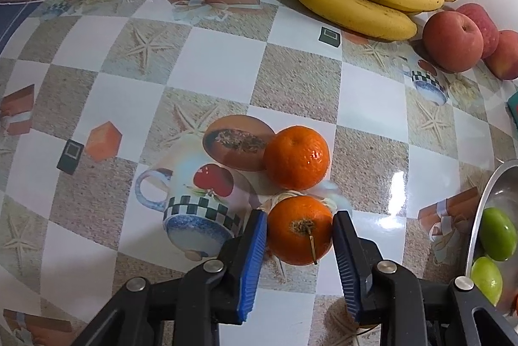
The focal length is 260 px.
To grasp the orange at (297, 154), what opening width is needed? About 4.0 cm across.
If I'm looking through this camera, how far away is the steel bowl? I'd estimate 22.1 cm.
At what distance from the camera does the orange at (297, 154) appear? Somewhere near 15.0 cm.
